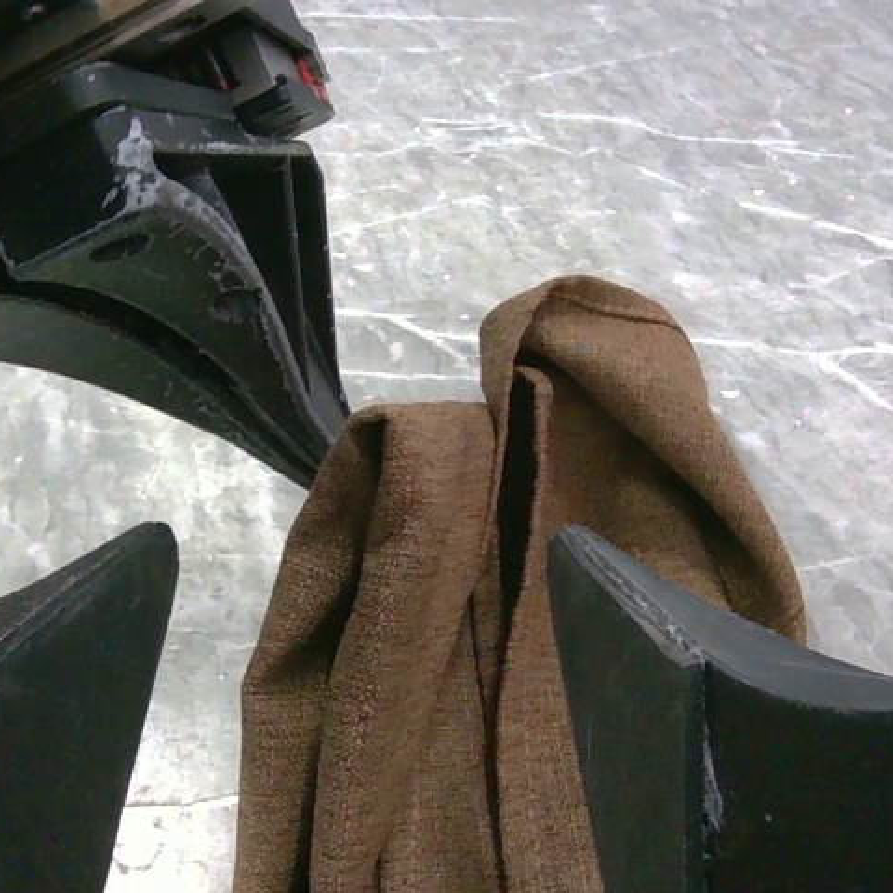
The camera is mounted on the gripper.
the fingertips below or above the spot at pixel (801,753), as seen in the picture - above
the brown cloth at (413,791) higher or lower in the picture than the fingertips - lower
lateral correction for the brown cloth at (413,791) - 1 centimetre to the right
